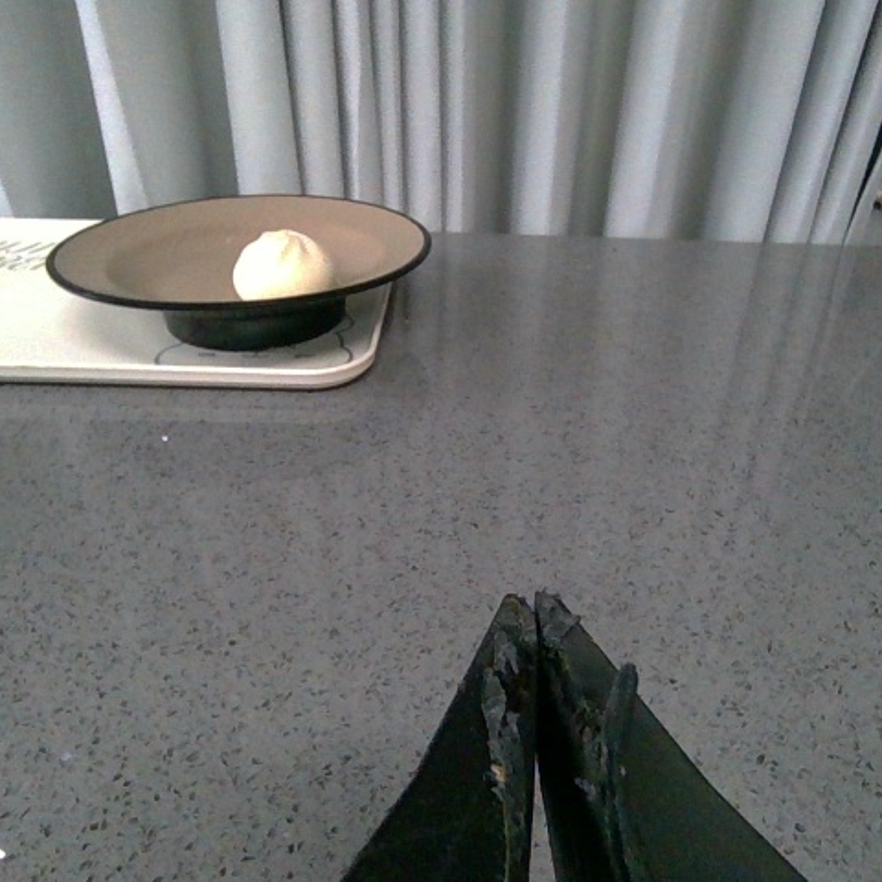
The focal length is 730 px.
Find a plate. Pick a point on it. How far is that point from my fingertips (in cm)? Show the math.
Where the fingertips would meet: at (511, 614), depth: about 10.0 cm
Plate: at (166, 258), depth: about 49.0 cm
Forward = object depth - fingertip depth = 49.0 - 10.0 = 39.0 cm
Right of the fingertips: about -20.2 cm
Down from the fingertips: about -15.2 cm
Distance = sqrt(forward^2 + right^2 + down^2) = sqrt(39.0^2 + (-20.2)^2 + (-15.2)^2) = 46.5 cm
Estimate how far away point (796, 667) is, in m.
0.24
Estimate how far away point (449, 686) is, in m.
0.23
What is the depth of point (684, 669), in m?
0.24
